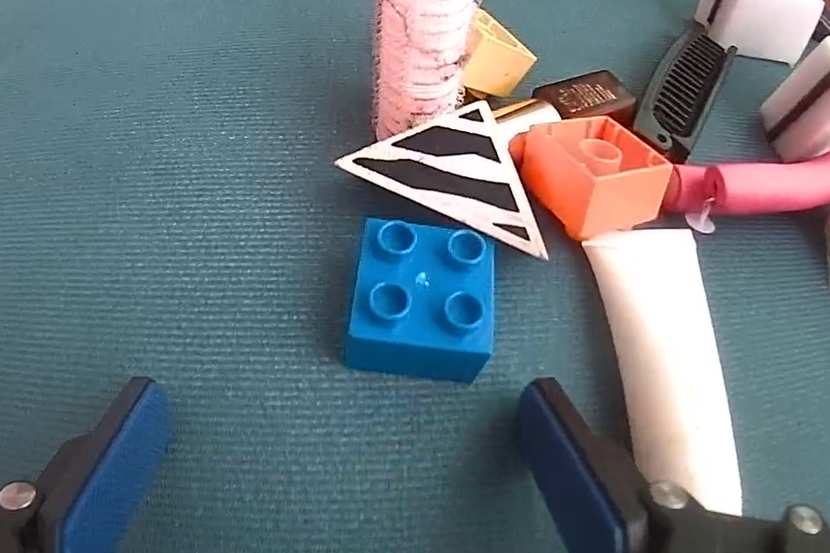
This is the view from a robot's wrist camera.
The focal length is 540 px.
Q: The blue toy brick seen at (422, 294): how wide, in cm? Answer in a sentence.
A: The span of the blue toy brick seen at (422, 294) from edge to edge is 3.0 centimetres.
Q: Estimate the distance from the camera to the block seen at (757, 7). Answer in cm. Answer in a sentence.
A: Measured from the camera, the block seen at (757, 7) is 17.2 centimetres away.
